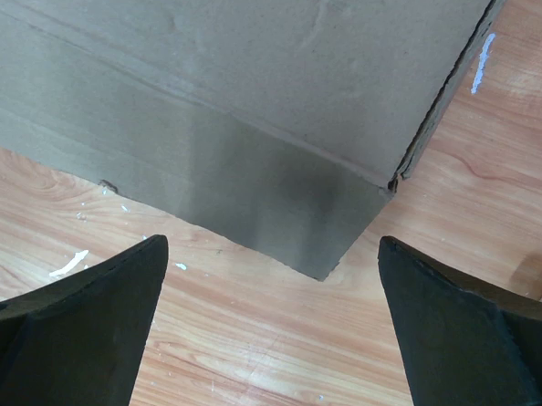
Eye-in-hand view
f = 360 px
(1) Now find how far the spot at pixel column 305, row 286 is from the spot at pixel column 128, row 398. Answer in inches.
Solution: 4.5 inches
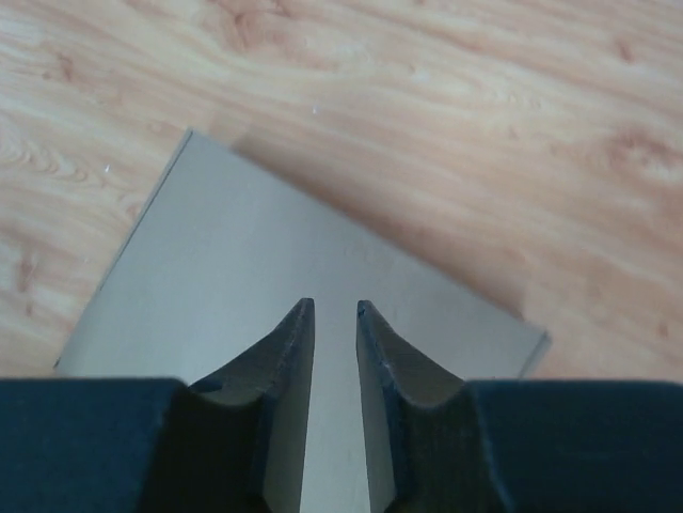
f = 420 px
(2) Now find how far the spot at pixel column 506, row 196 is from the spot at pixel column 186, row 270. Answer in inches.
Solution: 9.0 inches
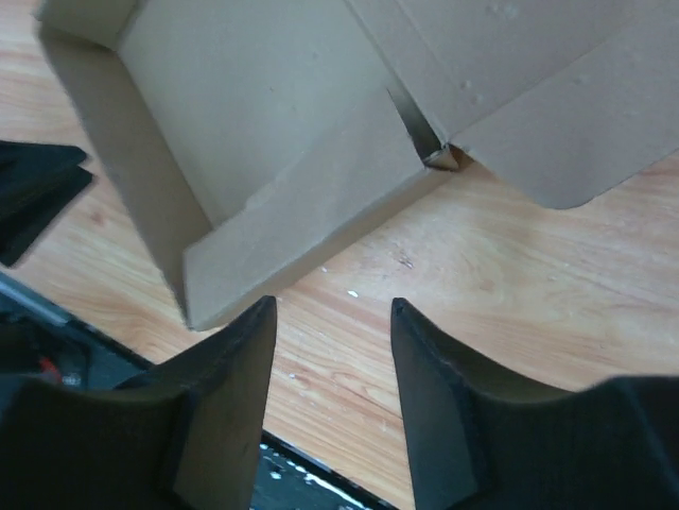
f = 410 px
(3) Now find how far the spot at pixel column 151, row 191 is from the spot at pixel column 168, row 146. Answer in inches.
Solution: 2.1 inches
